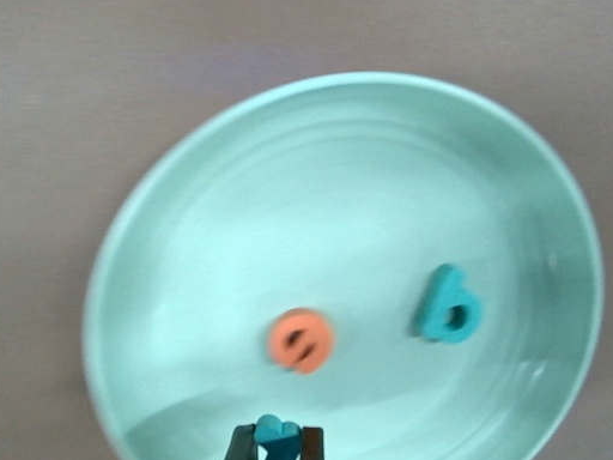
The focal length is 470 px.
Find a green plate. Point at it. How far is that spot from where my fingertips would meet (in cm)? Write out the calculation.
Where the fingertips would meet: pixel (281, 455), depth ≈ 16.4 cm
Green plate: pixel (212, 227), depth ≈ 17.4 cm
Forward = object depth - fingertip depth = 17.4 - 16.4 = 1.0 cm
Right of the fingertips ≈ -2.7 cm
Down from the fingertips ≈ -8.2 cm
Total distance = √(forward² + right² + down²) = √(1.0² + (-2.7)² + (-8.2)²) = 8.7 cm
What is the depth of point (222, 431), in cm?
20.3
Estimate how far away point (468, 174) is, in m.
0.181
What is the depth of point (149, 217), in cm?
15.6
